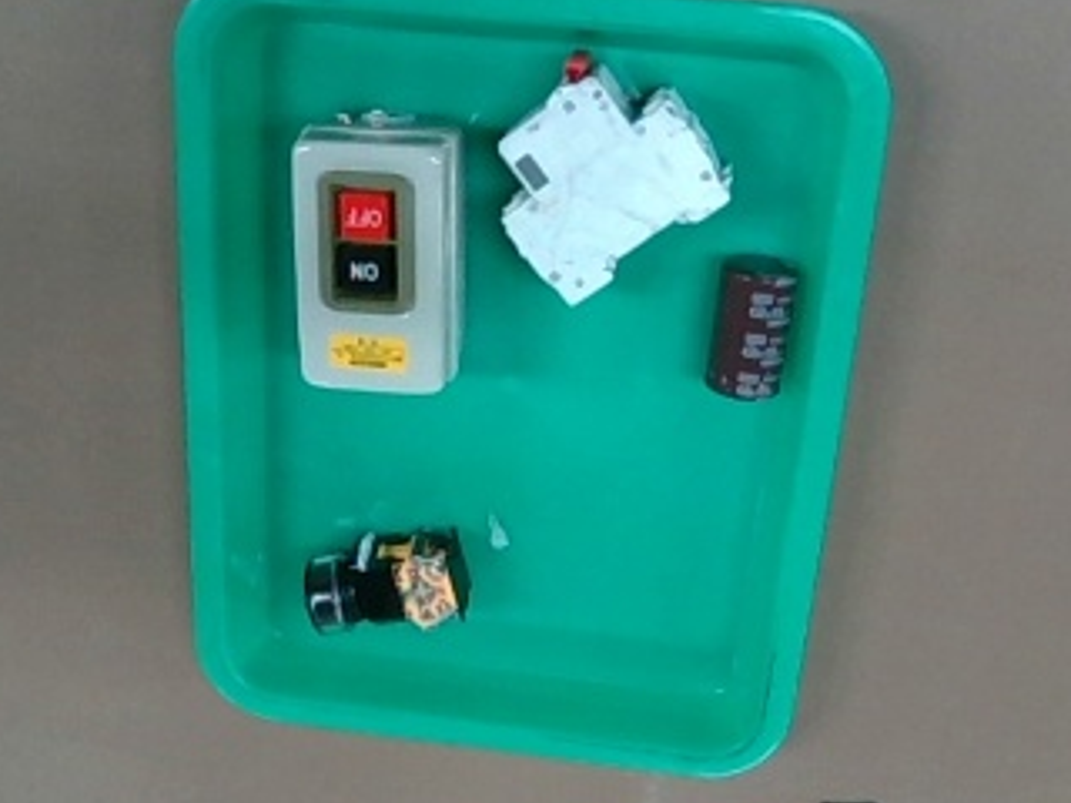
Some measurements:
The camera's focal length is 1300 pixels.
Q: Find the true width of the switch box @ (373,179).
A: About 6.0 centimetres
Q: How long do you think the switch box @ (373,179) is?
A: About 10.2 centimetres
